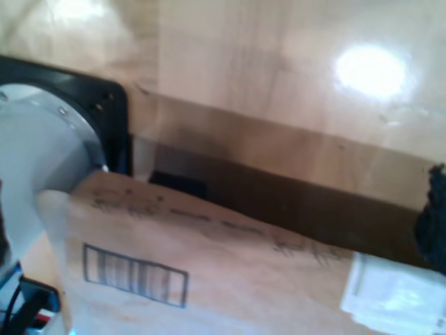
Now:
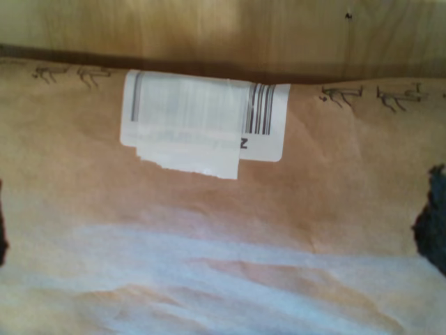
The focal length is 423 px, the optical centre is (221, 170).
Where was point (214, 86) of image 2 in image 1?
[425, 281]
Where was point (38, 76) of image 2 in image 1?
[278, 249]
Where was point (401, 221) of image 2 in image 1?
out of view
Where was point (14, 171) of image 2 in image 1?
[239, 307]
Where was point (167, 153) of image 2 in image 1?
[377, 320]
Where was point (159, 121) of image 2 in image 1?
[376, 299]
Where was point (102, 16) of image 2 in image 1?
[281, 149]
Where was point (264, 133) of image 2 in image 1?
out of view
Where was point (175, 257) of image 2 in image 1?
out of view
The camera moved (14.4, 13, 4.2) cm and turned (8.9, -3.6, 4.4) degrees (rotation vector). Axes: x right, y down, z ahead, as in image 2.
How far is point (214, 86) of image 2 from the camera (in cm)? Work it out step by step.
Same point in image 1: (425, 281)
Lens distortion: small
With the camera's turn undone = (425, 281) rotated by (-8.9, 3.6, -4.4) degrees = (482, 341)
Shift in x = 482 - 214 = 268 px
Pixels from centre = 482 - 221 = 261 px
Depth = (focal length · move right - pixels from centre · move ahead) / shift = (423 · 14.4 - 261 · 4.2) / 268 = (6091.2 - 1096.2) / 268 = 4995 / 268 = 18.6 cm
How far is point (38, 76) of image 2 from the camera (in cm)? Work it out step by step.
Same point in image 1: (278, 249)
Lens distortion: small
With the camera's turn undone = (278, 249) rotated by (-8.9, 3.6, -4.4) degrees = (317, 315)
Shift in x = 317 - 38 = 279 px
Pixels from centre = 317 - 221 = 96 px
Depth = (focal length · move right - pixels from centre · move ahead) / shift = (423 · 14.4 - 96 · 4.2) / 279 = (6091.2 - 403.2) / 279 = 5688 / 279 = 20.4 cm
